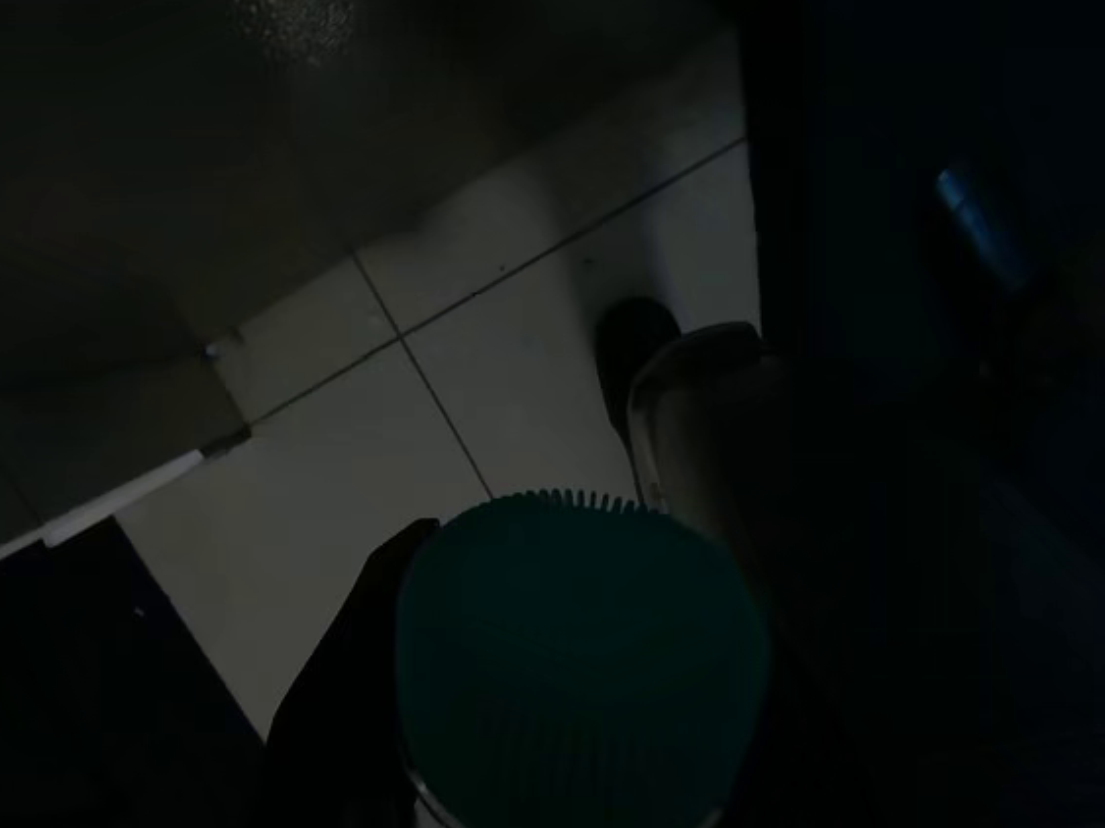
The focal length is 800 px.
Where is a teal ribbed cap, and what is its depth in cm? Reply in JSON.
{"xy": [583, 658], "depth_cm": 6.8}
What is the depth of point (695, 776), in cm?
6.4
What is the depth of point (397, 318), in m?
0.61
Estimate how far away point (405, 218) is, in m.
0.58
